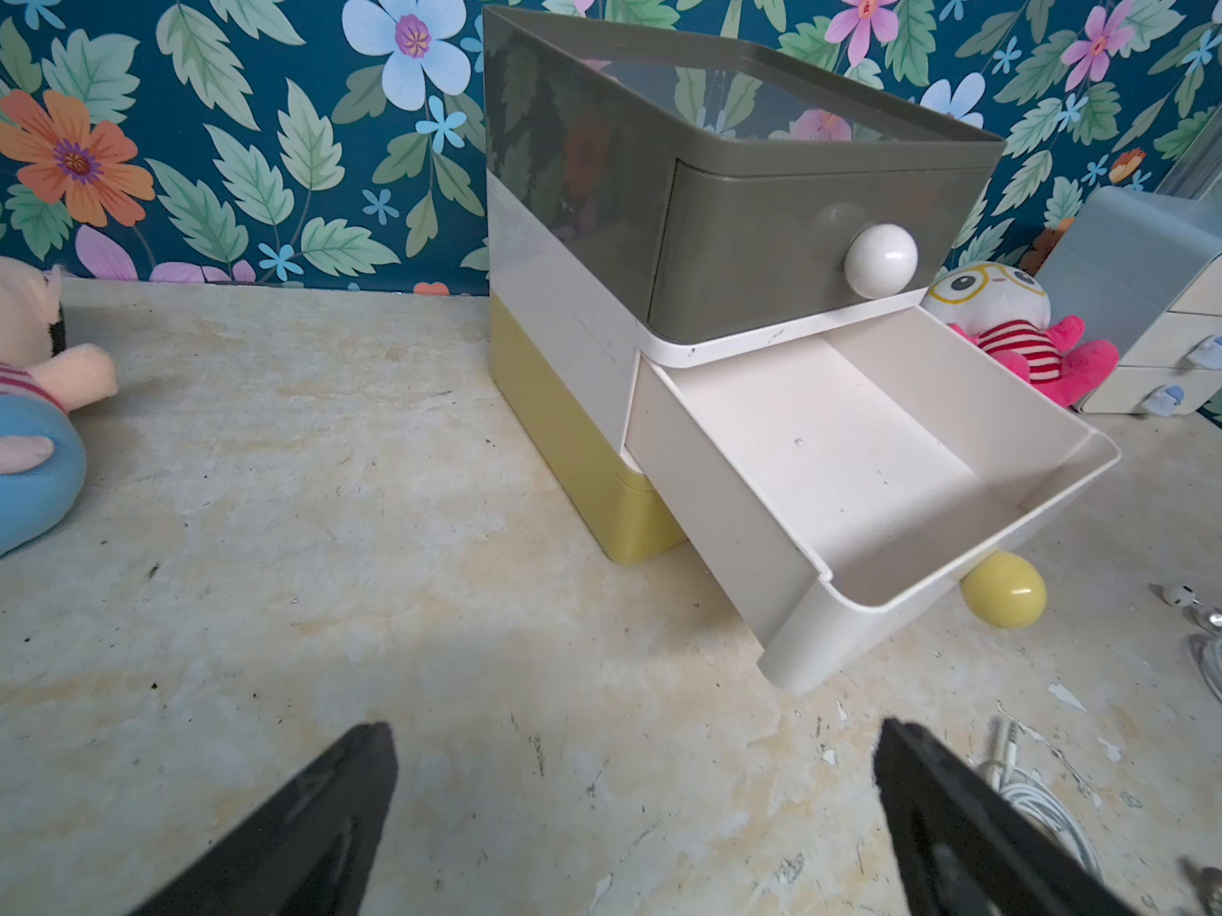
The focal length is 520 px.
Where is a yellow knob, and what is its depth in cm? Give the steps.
Position in the image: (1002, 585)
Opposite edges: (978, 617), (1035, 569)
Span in the image = √((1035 - 978)² + (617 - 569)²) = 75 px
True span ≈ 2.7 cm
Depth = focal length × true span / span in the image = 520 × 2.7 / 75 = 18.7 cm
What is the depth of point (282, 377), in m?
0.371
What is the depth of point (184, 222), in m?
0.429
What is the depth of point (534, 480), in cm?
34.5
